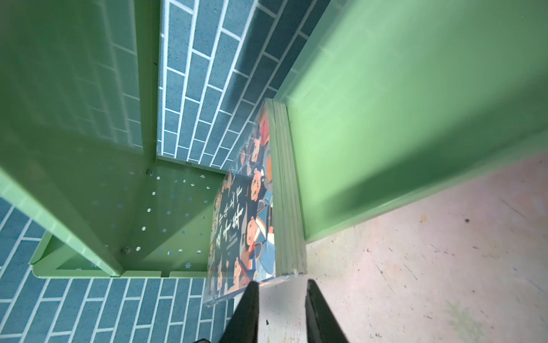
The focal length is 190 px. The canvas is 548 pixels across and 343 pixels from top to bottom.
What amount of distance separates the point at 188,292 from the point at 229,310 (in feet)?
0.475

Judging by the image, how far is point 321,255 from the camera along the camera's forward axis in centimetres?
30.9

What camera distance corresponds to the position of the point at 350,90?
0.444ft

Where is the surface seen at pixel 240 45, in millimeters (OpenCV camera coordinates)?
(-74, -240, 371)

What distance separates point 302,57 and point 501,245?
236 millimetres

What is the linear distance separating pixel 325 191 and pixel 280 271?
0.197ft

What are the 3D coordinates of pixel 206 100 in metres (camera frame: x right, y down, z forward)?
(-0.180, -0.185, 0.484)

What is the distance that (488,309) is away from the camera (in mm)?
146

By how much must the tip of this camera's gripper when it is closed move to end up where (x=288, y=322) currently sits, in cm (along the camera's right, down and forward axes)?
(1.9, 18.8, 25.1)

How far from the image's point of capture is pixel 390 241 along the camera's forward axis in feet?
0.723

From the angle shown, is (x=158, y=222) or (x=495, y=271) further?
(x=158, y=222)

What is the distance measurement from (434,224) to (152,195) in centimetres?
40.9

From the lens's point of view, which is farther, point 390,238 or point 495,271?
point 390,238

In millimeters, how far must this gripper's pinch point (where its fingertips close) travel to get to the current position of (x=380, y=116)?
97

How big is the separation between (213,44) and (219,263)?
1.201ft

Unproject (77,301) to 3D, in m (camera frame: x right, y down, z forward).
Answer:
(-0.509, 0.286, 0.486)

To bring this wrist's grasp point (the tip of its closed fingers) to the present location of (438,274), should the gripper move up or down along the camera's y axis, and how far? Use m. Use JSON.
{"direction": "down", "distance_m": 0.030}

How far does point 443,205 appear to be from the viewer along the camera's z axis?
18.4 cm

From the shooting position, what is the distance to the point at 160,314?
0.556 meters

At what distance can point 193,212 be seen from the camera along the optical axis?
367mm

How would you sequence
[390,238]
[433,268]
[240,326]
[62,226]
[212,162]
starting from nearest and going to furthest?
[240,326], [62,226], [433,268], [390,238], [212,162]

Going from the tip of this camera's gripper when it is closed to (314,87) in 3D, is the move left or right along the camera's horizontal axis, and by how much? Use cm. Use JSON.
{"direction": "right", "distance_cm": 3.5}

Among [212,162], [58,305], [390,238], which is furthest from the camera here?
[212,162]

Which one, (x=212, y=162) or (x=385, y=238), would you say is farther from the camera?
(x=212, y=162)

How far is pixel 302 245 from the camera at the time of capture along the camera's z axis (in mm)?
140

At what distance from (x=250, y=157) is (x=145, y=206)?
23.5 centimetres

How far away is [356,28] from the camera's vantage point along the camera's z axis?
14.3cm
